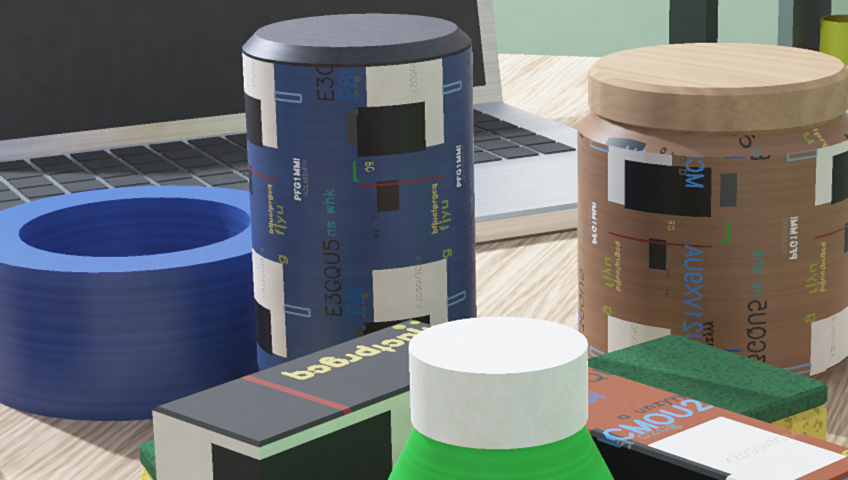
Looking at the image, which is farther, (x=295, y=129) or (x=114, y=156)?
(x=114, y=156)

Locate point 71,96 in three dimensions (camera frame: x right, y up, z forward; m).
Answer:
(-0.165, 0.067, 0.928)

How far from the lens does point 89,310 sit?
60.4cm

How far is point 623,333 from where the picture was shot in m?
0.624

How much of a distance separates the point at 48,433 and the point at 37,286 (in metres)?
0.045

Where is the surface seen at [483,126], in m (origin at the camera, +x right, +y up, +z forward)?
(0.029, 0.055, 0.956)

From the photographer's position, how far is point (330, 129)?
21.44 inches

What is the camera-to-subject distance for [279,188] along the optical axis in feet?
1.828

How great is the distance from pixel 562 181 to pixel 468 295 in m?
0.278

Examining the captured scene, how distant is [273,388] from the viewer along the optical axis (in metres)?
0.383

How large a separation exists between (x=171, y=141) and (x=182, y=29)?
5.4 centimetres

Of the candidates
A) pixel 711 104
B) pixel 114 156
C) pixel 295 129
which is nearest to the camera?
pixel 295 129

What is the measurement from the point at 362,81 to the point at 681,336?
0.134 metres

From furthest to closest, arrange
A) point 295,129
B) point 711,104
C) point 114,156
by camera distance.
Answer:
1. point 114,156
2. point 711,104
3. point 295,129

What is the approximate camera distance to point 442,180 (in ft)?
1.831

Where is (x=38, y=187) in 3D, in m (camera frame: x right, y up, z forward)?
(-0.167, 0.023, 0.857)

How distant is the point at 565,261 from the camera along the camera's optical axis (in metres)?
0.773

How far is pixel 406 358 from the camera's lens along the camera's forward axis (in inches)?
15.69

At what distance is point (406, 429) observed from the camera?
0.384 metres

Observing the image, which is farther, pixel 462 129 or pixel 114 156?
pixel 114 156

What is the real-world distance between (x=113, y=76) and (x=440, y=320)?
1.347 ft

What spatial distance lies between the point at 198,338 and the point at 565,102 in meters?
0.494
